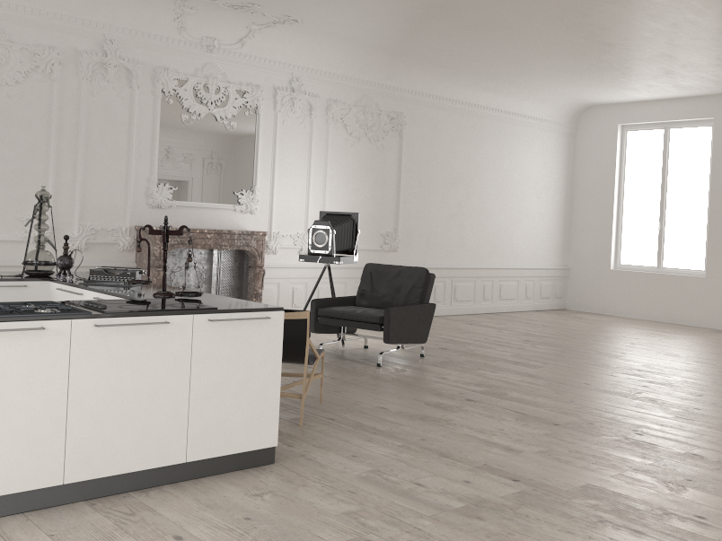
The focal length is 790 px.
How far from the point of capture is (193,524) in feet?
11.8

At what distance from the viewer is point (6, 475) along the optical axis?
140 inches

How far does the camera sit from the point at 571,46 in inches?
395

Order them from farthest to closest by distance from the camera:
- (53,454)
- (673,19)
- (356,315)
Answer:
1. (673,19)
2. (356,315)
3. (53,454)

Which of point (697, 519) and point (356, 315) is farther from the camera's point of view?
point (356, 315)

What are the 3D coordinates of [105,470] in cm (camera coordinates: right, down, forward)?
(-122, 96, 387)

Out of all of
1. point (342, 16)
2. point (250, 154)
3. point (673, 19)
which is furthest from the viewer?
point (250, 154)

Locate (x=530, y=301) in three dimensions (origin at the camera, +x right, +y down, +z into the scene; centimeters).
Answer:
(304, 54, 1426)

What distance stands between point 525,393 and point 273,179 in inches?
191

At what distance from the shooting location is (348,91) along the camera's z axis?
36.4 ft

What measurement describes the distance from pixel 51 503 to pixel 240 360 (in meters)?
1.14

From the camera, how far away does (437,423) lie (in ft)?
18.5

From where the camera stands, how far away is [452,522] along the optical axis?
3.78m

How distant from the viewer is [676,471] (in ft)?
15.7

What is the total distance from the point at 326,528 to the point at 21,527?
4.30 feet

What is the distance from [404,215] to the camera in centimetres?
1201

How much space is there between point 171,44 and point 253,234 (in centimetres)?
245

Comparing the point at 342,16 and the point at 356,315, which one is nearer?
the point at 356,315

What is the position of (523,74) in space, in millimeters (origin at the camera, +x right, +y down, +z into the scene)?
(2500, -3002, 12014)

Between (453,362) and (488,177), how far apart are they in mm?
5707

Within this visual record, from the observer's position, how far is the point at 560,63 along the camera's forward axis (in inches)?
436

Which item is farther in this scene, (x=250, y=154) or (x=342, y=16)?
(x=250, y=154)

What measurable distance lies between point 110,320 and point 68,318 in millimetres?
194
